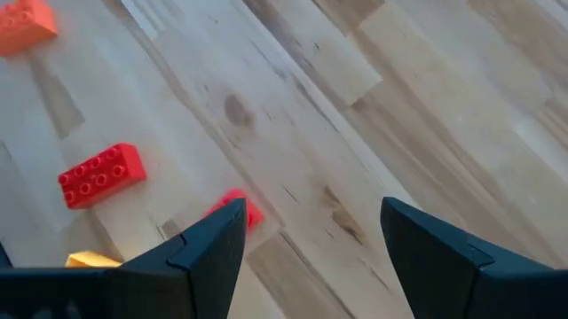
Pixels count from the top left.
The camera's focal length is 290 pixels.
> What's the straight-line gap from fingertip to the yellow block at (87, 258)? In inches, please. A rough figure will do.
I'd put it at 9 inches.
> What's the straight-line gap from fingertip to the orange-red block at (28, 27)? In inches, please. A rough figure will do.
I'd put it at 13 inches.
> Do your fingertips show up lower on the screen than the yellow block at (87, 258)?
No.
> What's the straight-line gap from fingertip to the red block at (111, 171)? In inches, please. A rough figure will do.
I'd put it at 8 inches.
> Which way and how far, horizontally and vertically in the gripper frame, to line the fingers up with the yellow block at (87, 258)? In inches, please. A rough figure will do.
It's 7 inches left and 4 inches down.
